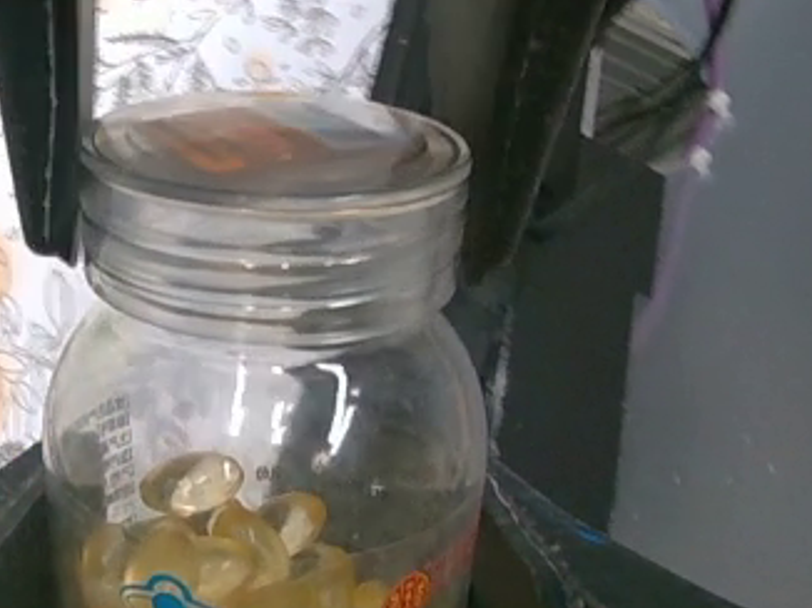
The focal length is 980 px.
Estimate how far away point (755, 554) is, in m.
0.38
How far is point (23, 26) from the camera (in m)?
0.08
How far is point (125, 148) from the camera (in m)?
0.09
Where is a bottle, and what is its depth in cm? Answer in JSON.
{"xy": [267, 419], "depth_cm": 9.3}
